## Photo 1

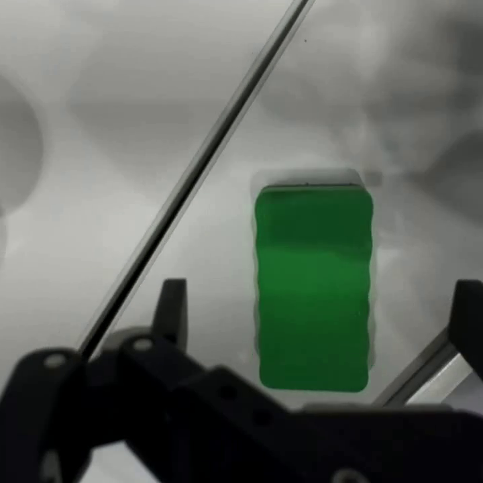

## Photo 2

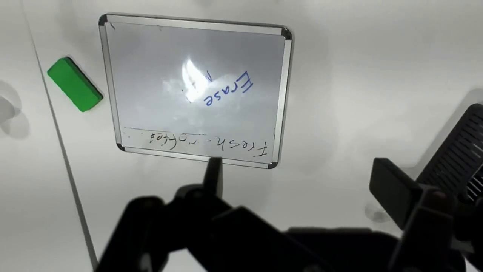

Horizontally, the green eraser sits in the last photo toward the left.
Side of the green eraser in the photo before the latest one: right.
